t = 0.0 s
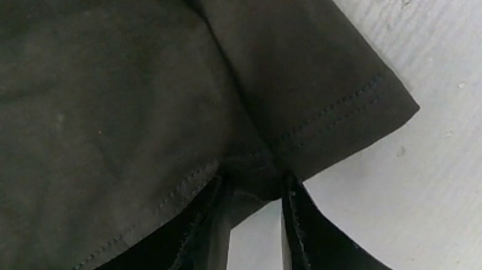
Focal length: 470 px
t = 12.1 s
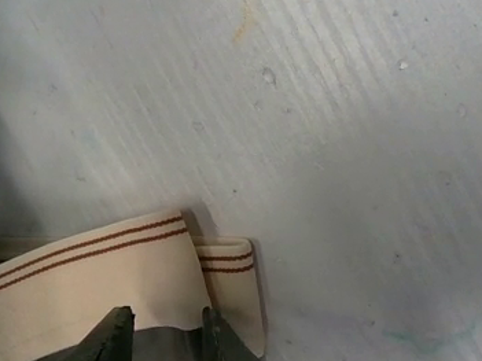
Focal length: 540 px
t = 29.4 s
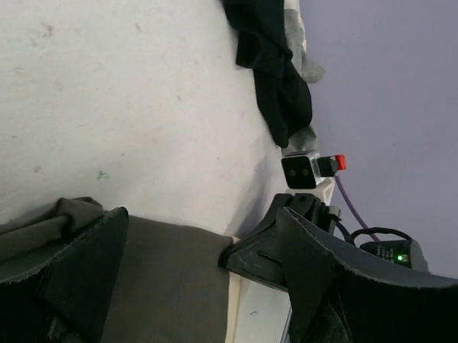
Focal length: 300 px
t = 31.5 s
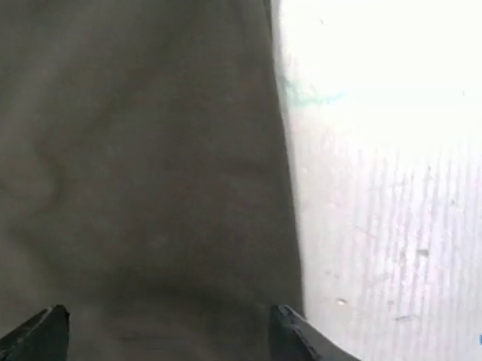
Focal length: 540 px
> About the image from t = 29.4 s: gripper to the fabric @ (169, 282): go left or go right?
Left, no doubt.
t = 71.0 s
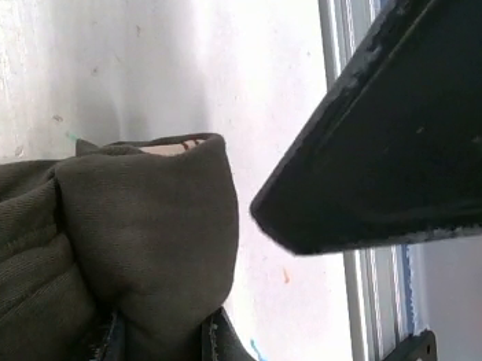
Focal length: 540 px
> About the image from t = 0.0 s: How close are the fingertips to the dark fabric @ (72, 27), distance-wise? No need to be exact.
Estimated at 7 cm.
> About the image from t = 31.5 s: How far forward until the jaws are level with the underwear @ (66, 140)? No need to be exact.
About 7 cm along the axis.
